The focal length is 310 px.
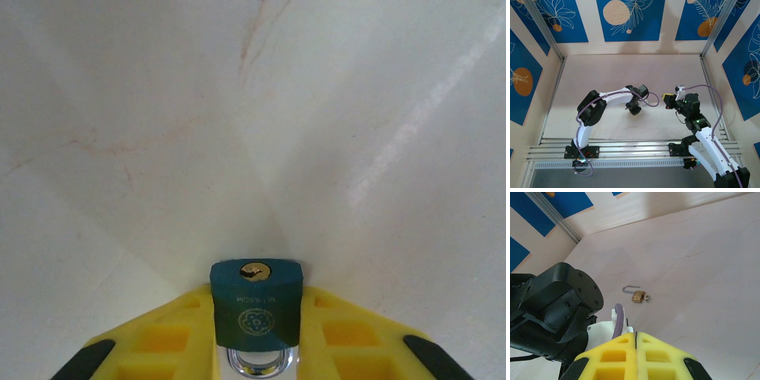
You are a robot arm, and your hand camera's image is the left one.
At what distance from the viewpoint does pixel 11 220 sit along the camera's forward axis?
8.4 centimetres

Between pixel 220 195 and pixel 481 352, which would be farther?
pixel 481 352

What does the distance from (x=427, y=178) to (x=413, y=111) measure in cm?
1.8

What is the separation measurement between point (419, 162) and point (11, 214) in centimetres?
10.8

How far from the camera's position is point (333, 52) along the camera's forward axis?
67mm

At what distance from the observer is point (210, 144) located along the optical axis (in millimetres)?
75

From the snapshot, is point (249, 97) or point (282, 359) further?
point (282, 359)

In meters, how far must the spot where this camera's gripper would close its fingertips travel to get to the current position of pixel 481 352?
0.078

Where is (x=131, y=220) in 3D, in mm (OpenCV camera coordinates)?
(-33, 8, 84)

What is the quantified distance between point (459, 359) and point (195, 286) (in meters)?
0.093

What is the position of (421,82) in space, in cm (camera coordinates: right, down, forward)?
(3.7, -2.4, 6.9)

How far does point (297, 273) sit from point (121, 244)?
50 mm

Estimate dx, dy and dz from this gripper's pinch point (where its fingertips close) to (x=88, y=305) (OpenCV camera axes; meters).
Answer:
(-0.053, 0.001, 0.003)

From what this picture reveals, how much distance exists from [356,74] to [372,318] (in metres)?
0.055

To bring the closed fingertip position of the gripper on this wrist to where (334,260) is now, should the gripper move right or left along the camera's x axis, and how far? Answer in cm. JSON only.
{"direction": "right", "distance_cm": 2.2}

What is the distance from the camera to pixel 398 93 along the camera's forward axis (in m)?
0.070

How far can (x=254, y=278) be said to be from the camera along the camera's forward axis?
8.1 cm

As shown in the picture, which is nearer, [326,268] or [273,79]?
[273,79]

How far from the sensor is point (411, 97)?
7.0cm

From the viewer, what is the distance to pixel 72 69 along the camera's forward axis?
0.225 ft

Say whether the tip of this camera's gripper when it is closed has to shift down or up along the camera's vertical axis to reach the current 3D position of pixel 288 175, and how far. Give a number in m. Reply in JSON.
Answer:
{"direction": "up", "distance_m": 0.038}

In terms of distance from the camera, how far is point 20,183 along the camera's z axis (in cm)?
8.0

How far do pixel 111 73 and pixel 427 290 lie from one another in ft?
0.340

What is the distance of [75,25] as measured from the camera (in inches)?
2.56

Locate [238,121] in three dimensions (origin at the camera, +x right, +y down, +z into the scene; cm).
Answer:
(-0.4, -1.6, 7.3)
